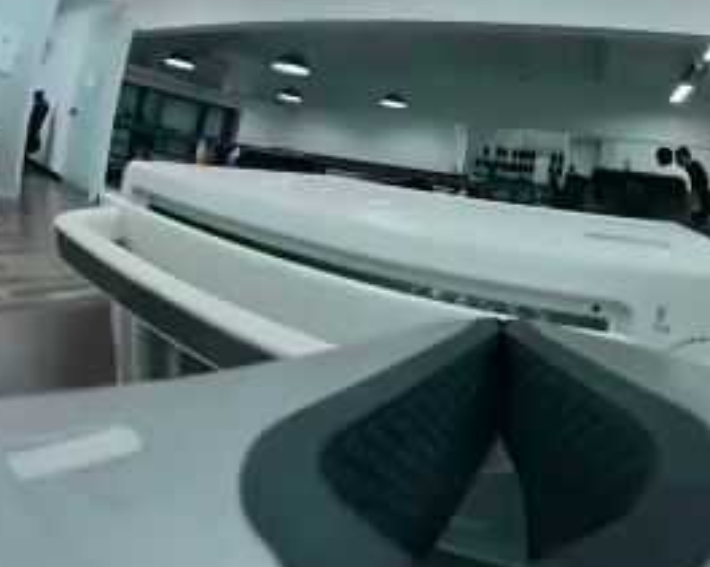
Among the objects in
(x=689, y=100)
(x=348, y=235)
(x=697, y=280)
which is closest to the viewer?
(x=697, y=280)

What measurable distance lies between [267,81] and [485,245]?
17.420 ft

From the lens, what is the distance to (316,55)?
176.56 inches

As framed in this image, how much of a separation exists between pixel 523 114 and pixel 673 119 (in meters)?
1.675

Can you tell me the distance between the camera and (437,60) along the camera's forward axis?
3.990 meters

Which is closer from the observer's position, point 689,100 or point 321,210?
point 321,210

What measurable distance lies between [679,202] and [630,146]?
322.1 cm

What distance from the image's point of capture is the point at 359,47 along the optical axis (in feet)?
13.893

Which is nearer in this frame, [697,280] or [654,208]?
[697,280]

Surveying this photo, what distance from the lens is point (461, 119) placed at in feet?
13.521

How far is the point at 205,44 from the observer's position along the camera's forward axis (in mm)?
5087

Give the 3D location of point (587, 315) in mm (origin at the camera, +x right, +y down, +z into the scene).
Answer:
(90, 18, 150)

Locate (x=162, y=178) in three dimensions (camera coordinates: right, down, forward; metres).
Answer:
(-0.130, -0.061, 0.273)

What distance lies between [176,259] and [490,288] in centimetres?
14.9

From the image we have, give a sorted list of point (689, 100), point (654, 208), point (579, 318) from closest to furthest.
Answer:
1. point (579, 318)
2. point (654, 208)
3. point (689, 100)

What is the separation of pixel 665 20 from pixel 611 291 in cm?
275.1

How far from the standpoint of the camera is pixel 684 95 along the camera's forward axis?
9.466 feet

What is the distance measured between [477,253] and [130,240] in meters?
0.183

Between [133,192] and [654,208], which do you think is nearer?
[133,192]

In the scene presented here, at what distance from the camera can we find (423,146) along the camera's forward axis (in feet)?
13.605

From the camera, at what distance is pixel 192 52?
525.8 centimetres

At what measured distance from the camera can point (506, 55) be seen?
12.073ft

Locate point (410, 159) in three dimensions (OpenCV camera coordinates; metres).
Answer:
(0.554, -1.302, 4.267)
